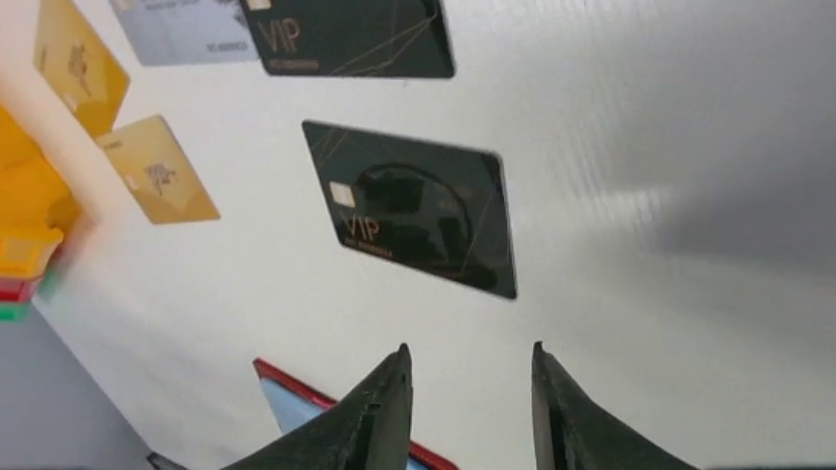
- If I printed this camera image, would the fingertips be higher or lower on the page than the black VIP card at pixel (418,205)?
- lower
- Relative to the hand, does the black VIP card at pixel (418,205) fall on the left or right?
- left
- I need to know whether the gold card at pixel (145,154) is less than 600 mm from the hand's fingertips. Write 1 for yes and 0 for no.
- 1
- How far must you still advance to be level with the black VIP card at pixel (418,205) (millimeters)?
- 70 mm
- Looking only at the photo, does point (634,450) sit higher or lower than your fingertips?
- lower
